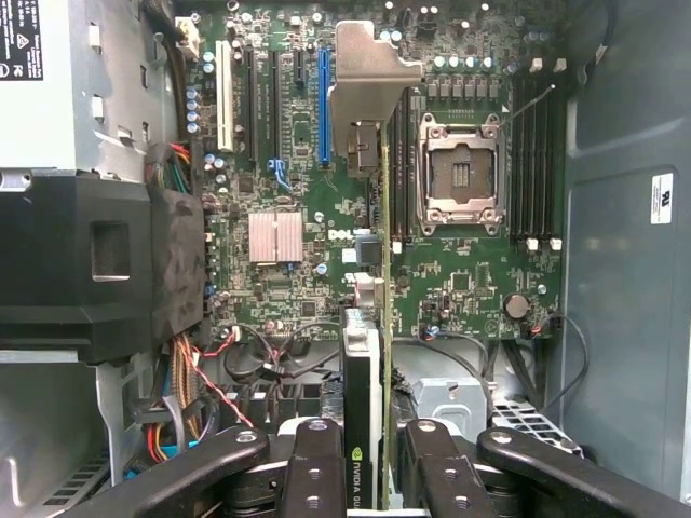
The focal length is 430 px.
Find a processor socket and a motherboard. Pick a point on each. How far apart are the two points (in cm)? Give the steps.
Processor socket: pixel (459, 172), depth ≈ 36.1 cm
Motherboard: pixel (473, 204), depth ≈ 36.1 cm
Offset in the image plane ≈ 3.0 cm
Depth offset = 36.1 − 36.1 = 0.0 cm
Total distance = √(offset in the image plane² + depth offset²) = √(3.0² + 0.0²) = 3.0 cm
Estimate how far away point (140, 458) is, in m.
0.26
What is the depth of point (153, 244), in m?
0.25
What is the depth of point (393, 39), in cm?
34.8
